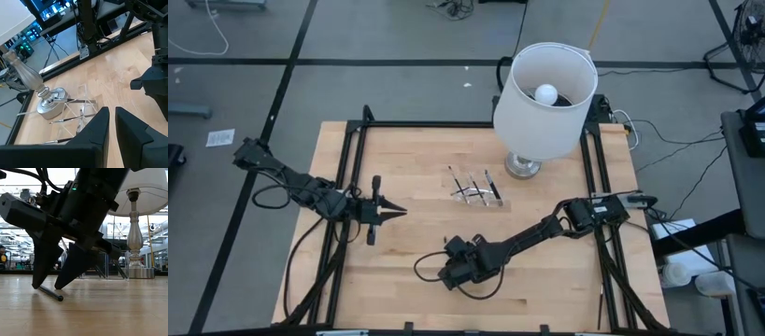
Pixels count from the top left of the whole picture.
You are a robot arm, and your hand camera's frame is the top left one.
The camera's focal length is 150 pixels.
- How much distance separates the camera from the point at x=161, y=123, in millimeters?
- 320 mm.
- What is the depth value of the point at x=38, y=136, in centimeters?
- 51.0 cm.
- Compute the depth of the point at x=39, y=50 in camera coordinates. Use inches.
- 202.4 in.
